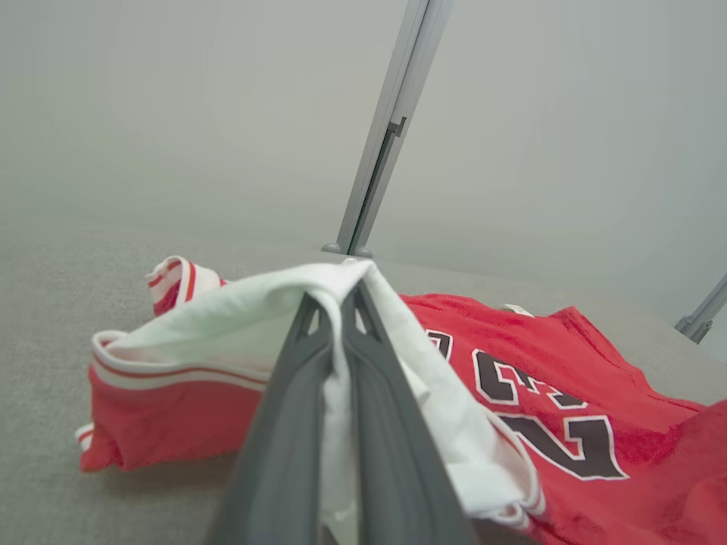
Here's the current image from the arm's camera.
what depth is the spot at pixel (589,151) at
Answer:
74.9 centimetres
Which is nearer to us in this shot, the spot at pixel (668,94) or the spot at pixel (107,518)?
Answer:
the spot at pixel (107,518)
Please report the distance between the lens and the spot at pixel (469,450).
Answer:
12.1 centimetres
